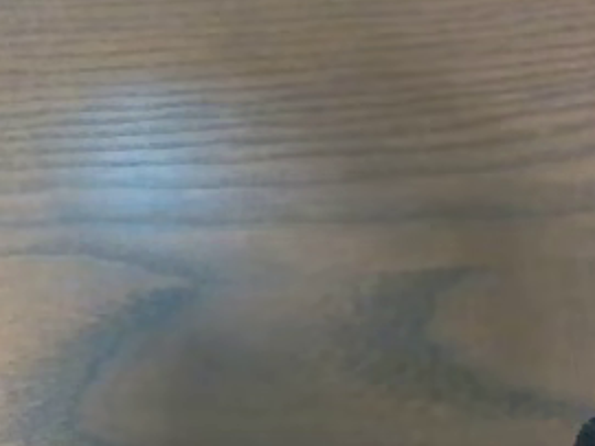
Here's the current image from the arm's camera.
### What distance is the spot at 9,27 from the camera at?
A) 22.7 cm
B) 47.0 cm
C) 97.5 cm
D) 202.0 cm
A)

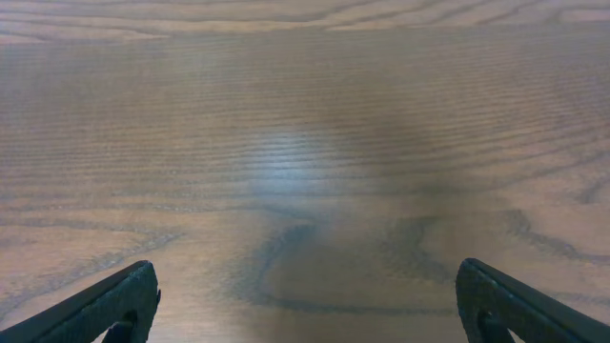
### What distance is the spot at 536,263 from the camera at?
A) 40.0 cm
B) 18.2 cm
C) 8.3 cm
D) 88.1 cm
B)

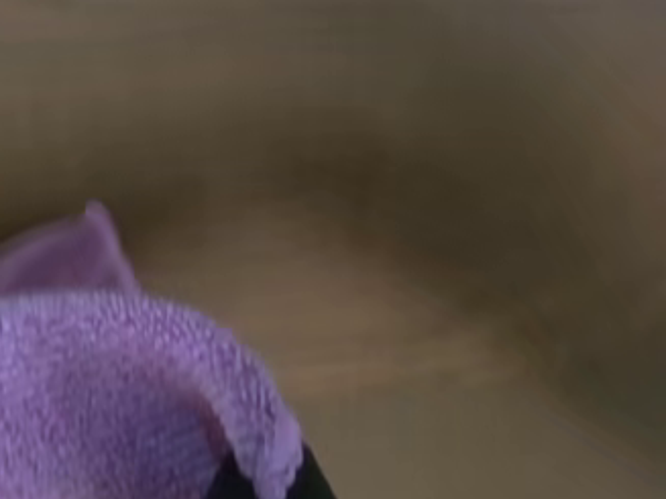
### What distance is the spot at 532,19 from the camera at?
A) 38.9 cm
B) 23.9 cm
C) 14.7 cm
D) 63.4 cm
A)

